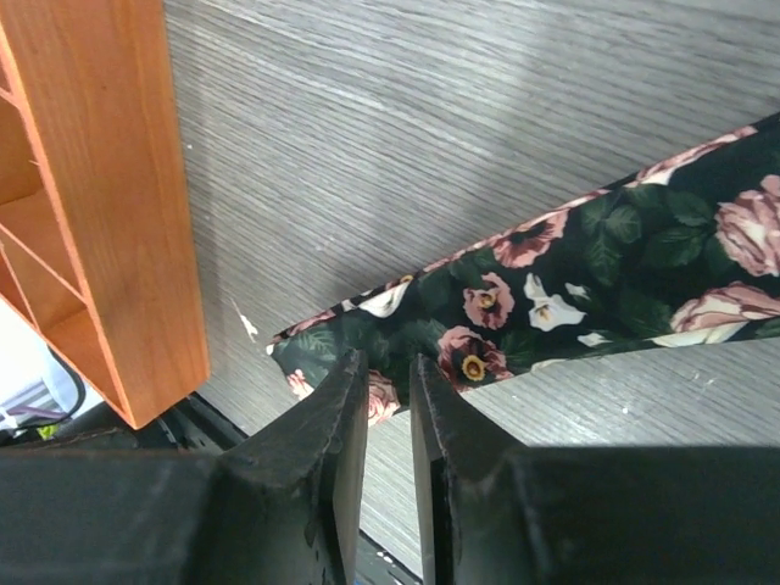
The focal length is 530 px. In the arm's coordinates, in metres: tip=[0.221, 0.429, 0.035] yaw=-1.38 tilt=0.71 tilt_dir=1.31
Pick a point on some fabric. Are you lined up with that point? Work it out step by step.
Fabric: at (751, 243)
Going straight down, the gripper lands at: (388, 362)
Offset right in the image ≈ 0.071 m
Offset up in the image ≈ 0.058 m
Image right, in the arm's axes = (cos(yaw), sin(yaw)) = (cos(-1.38), sin(-1.38)) = (0.190, -0.982)
Image up, in the arm's axes = (-sin(yaw), cos(yaw)) = (0.982, 0.190)
Move = offset right × image right + offset up × image up = 0.071 × (0.190, -0.982) + 0.058 × (0.982, 0.190) = (0.070, -0.059) m
Goal = tip + move = (0.221, 0.429) + (0.070, -0.059) = (0.291, 0.370) m
Distance to move = √(0.070² + (-0.059)²) = 0.092 m
Lined up (within 0.02 m)? 0.092 ≥ 0.02, so no
